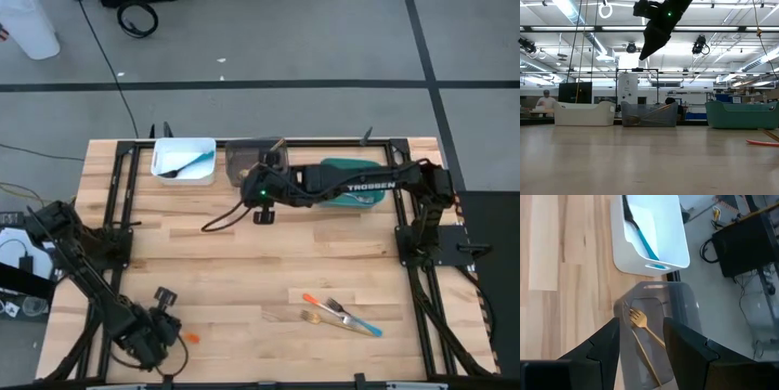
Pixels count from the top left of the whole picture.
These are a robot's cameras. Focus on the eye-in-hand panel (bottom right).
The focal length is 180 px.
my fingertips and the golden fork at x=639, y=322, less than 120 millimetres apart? Nope.
